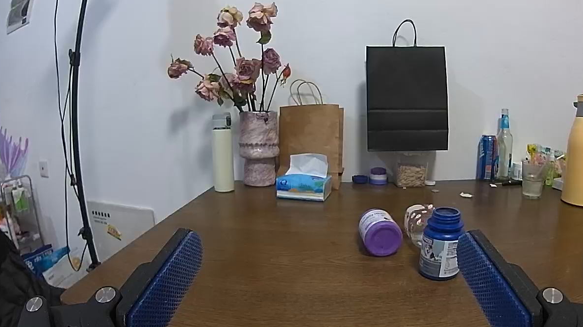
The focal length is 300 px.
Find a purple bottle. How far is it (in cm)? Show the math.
Location: (380, 232)
Edges: (364, 245), (393, 221)
Apparent size = √((393 - 364)² + (245 - 221)²) = 38 px
Real size ≈ 6.1 cm
Distance = focal length · real size / apparent size = 300 · 6.1 / 38 = 48.2 cm
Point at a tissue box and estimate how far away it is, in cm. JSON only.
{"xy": [291, 186], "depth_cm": 80.2}
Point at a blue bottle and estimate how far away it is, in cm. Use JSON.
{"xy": [443, 230], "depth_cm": 38.1}
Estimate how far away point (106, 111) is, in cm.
103.6
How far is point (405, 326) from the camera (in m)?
0.290
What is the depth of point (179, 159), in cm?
105.1
